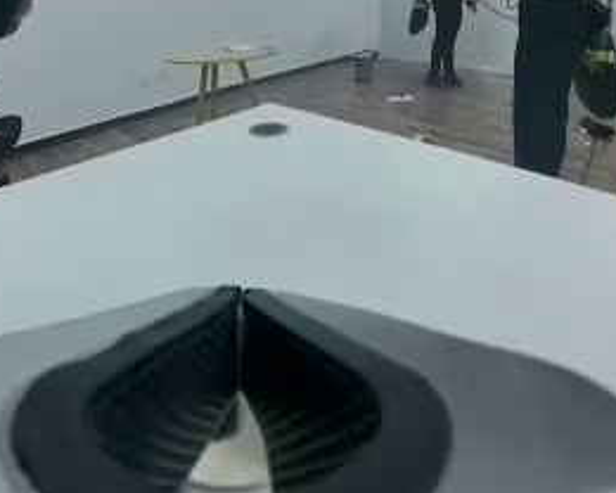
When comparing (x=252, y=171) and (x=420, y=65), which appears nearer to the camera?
(x=252, y=171)

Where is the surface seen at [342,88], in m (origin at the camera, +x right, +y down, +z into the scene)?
(0.368, -1.476, 3.237)

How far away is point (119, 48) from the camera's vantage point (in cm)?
210.3

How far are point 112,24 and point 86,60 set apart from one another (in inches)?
13.07

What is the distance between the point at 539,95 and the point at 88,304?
1683 mm

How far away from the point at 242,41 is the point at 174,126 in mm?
1215

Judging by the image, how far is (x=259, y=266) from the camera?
29.2 centimetres

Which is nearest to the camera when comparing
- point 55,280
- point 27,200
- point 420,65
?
point 55,280

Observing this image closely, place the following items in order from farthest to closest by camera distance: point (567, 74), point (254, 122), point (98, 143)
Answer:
point (98, 143), point (567, 74), point (254, 122)

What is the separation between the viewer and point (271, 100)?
9.683ft

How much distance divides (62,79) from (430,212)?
2.586m

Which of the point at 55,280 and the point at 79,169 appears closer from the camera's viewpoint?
the point at 55,280

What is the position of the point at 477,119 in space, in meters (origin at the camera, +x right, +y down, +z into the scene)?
(1.328, -0.891, 2.583)

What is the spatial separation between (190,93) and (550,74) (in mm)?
2626

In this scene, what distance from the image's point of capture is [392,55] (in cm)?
443.9

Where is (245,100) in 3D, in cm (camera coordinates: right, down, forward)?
(-52.2, -122.8, 286.4)

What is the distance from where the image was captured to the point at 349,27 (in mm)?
3991

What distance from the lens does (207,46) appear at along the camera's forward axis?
2663 mm

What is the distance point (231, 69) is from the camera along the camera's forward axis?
9.899 ft

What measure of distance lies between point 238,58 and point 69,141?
5.650 ft

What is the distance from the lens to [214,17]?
2564 mm

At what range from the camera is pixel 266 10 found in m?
2.941
